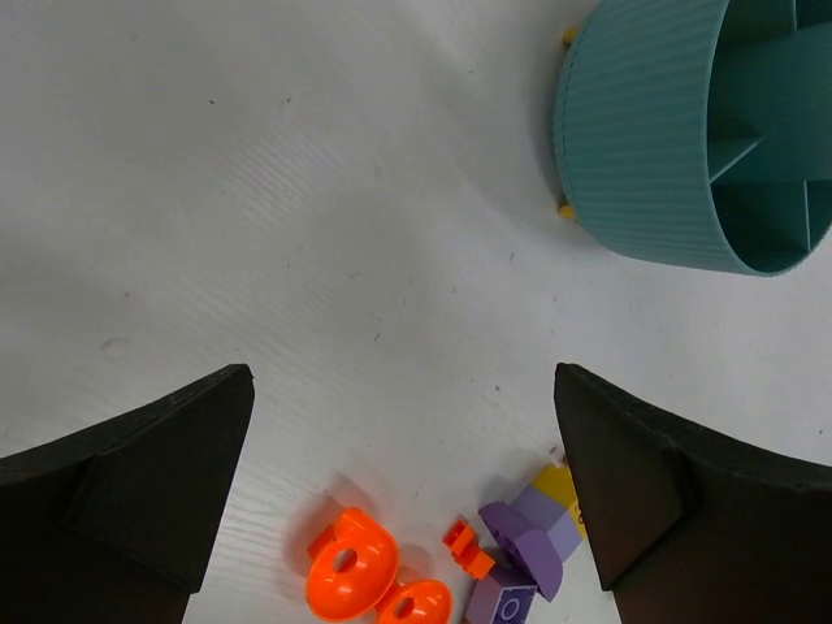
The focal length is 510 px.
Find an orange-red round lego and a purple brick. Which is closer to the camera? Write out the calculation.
Orange-red round lego: pixel (351, 577), depth ~ 24.3 cm
Purple brick: pixel (533, 503), depth ~ 30.4 cm
Depths: 24.3 < 30.4
Closer to the camera: orange-red round lego
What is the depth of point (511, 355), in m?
0.287
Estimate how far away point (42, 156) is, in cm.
16.0
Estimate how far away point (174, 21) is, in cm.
17.1
